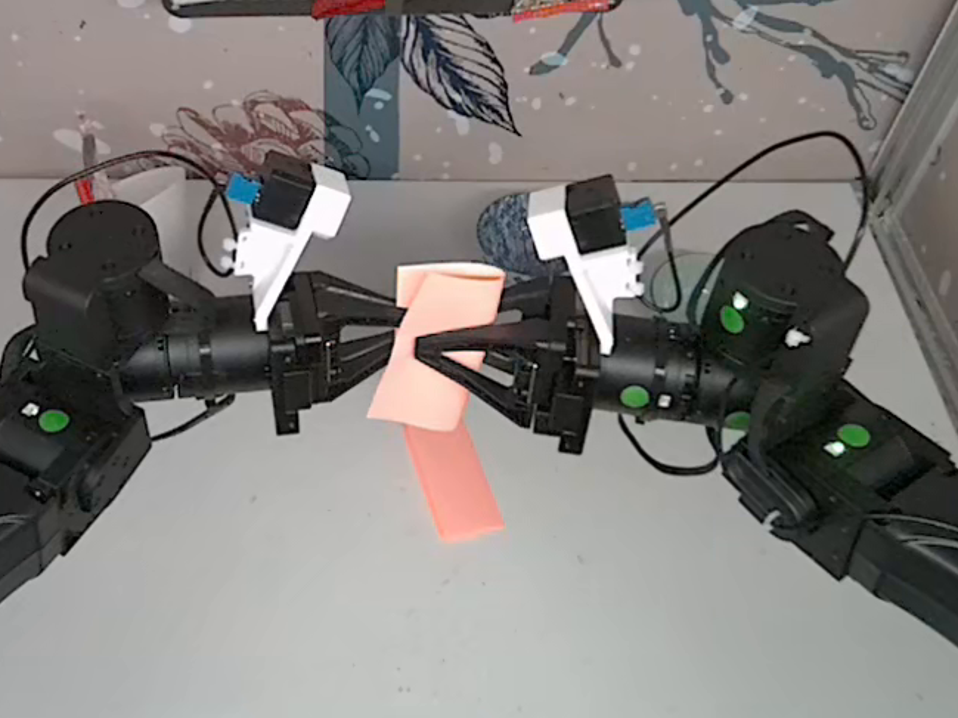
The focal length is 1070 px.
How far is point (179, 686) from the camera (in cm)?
87.8
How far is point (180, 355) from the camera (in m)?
0.60
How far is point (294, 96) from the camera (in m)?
1.20
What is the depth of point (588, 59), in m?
1.18
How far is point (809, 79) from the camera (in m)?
1.20
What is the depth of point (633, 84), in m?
1.20
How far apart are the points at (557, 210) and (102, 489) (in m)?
0.28
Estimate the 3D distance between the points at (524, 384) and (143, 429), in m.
0.22
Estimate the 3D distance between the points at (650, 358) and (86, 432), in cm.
30.9
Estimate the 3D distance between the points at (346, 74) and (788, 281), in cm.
72.0
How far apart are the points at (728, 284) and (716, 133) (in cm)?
76.6
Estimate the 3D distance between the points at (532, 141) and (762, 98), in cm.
25.9
